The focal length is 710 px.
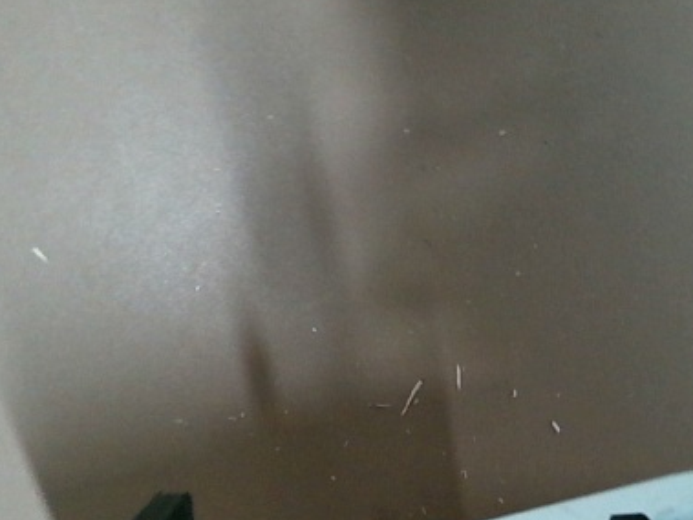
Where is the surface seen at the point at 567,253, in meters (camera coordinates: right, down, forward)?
(0.089, -0.003, 0.279)

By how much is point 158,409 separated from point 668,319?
213 mm

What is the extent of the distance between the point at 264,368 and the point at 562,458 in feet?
0.44

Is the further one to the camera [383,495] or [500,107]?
[383,495]

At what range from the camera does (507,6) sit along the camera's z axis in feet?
0.84

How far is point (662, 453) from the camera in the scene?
30.1 centimetres

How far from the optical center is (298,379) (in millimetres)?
288

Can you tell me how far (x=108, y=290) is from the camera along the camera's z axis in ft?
0.91

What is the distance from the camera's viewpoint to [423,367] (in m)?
0.29

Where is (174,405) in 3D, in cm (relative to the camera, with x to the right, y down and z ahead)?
(-6.7, 5.8, 28.9)

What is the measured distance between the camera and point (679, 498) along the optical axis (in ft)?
0.49

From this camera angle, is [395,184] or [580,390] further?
[580,390]

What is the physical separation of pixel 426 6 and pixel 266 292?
4.80 inches

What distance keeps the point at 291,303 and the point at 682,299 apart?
163 millimetres

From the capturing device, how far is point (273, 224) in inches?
10.76

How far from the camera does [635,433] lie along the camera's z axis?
0.30 meters

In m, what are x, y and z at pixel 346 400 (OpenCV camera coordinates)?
(0.000, 0.057, 0.291)

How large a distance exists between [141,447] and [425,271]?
13.4 centimetres

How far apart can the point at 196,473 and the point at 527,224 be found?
0.17 m

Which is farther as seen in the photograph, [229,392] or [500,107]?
[229,392]

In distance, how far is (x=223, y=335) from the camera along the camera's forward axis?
0.28 m
